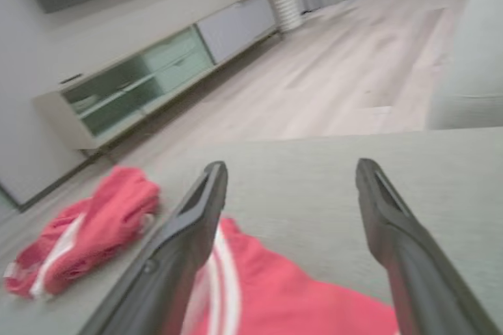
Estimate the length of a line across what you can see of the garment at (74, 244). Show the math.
Actual size ≈ 19.9 cm
Edges: (15, 293), (151, 182)
Size in the image = √((151 − 15)² + (293 − 182)²) = 176 px
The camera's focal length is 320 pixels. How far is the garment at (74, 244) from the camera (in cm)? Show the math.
Depth = focal length × actual size ÷ size in the image = 320 × 19.9 ÷ 176 = 36.2 cm
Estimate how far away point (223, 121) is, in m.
1.763
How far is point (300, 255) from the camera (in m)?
0.244
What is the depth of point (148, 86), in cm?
205.1
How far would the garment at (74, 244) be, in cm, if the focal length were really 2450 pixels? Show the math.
Depth = focal length × actual size ÷ size in the image = 2450 × 19.9 ÷ 176 = 277.0 cm
